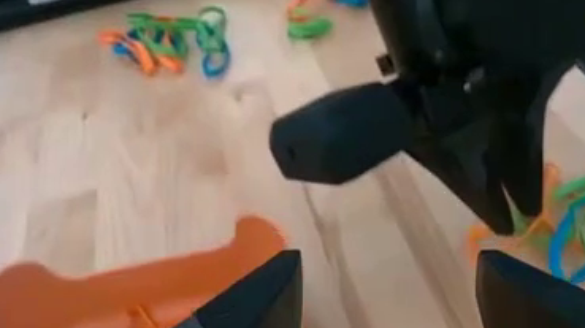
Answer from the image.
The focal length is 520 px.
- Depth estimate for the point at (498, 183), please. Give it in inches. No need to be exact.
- The depth is 9 in.
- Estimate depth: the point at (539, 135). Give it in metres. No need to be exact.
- I'd estimate 0.24 m.
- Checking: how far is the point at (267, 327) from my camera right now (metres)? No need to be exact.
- It's roughly 0.07 m from the lens.
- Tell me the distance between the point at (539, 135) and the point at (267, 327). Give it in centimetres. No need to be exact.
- That's roughly 21 cm.
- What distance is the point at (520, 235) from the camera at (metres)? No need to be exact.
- Somewhere near 0.28 m.
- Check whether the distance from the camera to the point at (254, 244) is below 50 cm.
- Yes.
